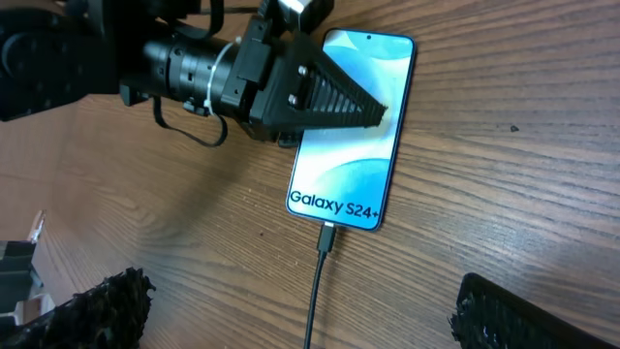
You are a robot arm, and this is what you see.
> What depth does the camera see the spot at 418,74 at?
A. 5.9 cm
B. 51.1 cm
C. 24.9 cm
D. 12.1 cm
C.
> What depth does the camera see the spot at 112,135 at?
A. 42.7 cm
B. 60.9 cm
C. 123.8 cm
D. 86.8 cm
B.
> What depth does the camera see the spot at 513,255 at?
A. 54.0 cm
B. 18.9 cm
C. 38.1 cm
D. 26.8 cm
B.
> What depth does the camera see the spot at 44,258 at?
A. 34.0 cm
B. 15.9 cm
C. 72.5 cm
C.
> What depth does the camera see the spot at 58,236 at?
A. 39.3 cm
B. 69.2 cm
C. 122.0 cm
B.
